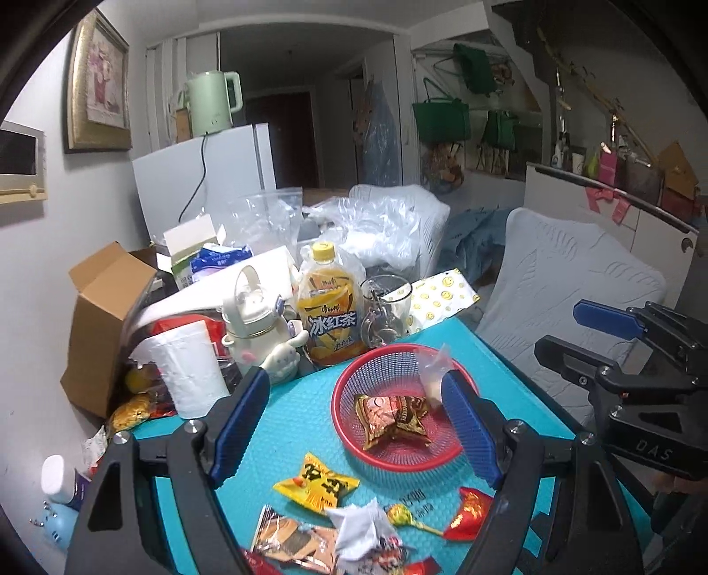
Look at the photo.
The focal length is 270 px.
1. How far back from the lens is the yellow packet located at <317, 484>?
Maybe 24.1 centimeters.
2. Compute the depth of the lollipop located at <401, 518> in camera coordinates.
21.0 centimeters or so.
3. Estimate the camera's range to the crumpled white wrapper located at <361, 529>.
About 18.4 centimeters.
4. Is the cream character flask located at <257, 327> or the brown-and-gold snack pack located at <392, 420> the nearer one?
The brown-and-gold snack pack is closest.
